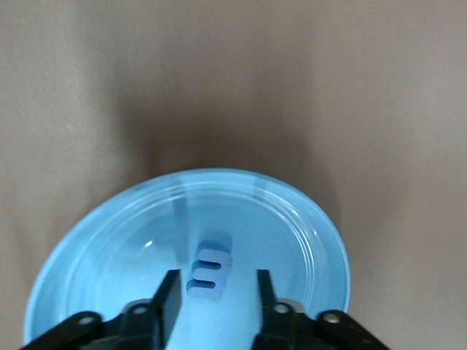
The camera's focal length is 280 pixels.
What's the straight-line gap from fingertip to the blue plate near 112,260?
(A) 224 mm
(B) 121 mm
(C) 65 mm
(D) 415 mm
C
